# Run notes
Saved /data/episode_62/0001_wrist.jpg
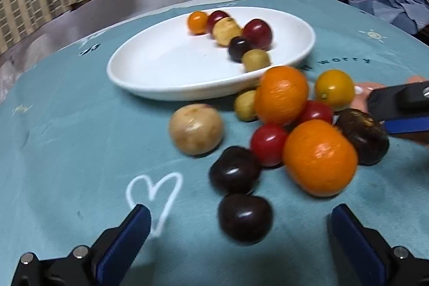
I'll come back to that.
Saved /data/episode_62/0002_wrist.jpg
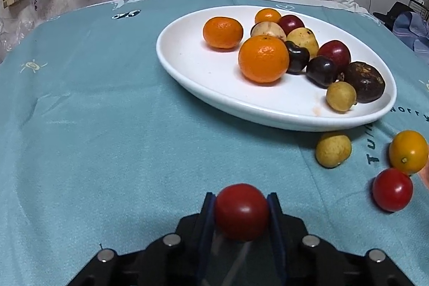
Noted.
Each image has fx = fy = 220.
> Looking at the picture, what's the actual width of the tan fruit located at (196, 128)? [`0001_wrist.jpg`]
~3.9 centimeters.
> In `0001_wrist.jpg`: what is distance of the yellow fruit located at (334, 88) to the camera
~16.6 centimeters.
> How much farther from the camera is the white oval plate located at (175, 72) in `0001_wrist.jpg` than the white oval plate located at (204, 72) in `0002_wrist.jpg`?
3.8 centimeters.
